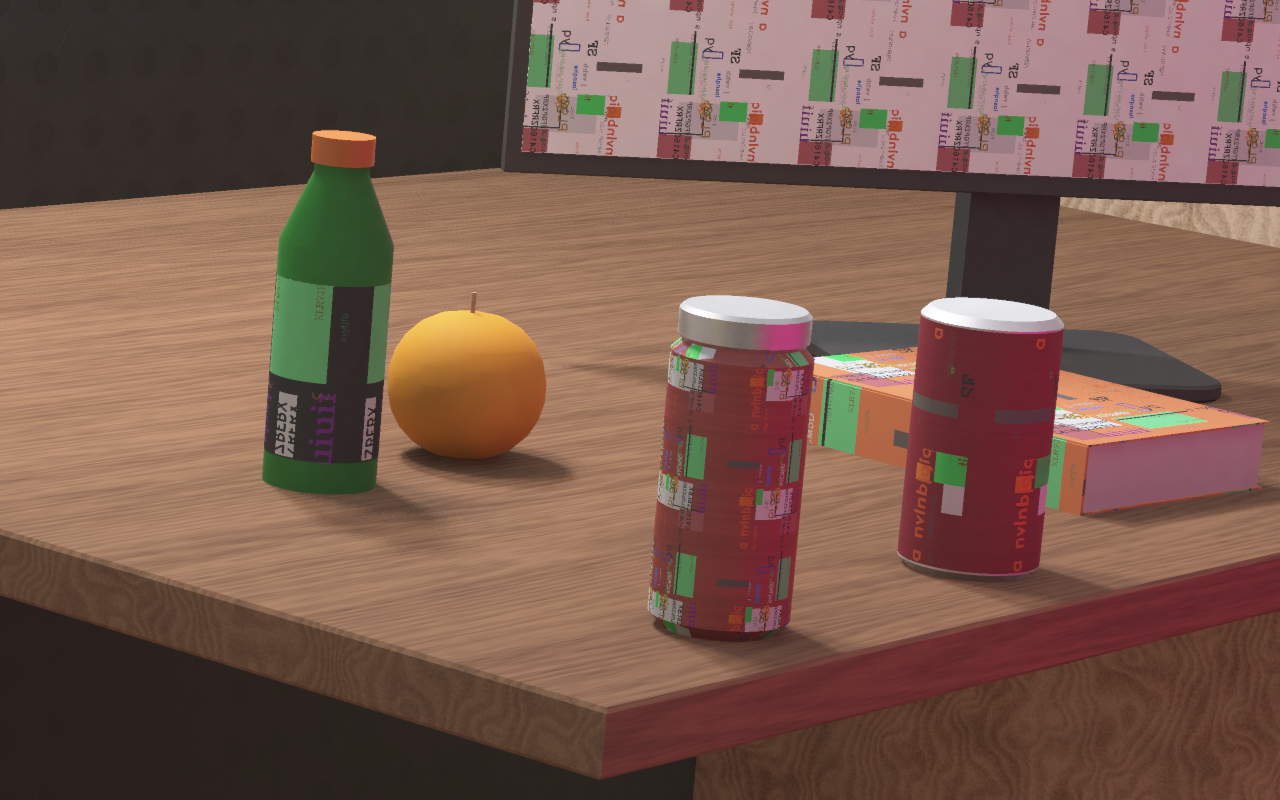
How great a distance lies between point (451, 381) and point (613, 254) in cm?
71.5

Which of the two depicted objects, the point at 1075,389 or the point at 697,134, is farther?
the point at 697,134

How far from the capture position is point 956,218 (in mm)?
2628

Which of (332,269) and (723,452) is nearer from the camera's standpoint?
(723,452)

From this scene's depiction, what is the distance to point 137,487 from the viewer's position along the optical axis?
2124 mm

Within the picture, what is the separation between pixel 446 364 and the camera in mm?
2213

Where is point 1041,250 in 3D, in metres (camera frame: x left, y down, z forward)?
(-0.232, -0.087, 2.625)

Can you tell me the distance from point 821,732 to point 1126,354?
901 mm

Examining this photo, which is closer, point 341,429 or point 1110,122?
point 341,429

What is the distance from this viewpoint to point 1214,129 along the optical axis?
8.620 ft

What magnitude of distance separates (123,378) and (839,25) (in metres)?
0.466

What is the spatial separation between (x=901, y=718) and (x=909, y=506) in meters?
1.373

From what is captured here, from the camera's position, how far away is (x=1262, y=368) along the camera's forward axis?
8.877ft

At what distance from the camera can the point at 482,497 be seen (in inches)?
85.32

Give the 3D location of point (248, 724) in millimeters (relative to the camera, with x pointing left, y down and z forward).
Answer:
(273, 226, 3159)

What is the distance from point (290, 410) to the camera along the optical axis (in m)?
2.140

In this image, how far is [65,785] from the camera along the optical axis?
3.028 meters
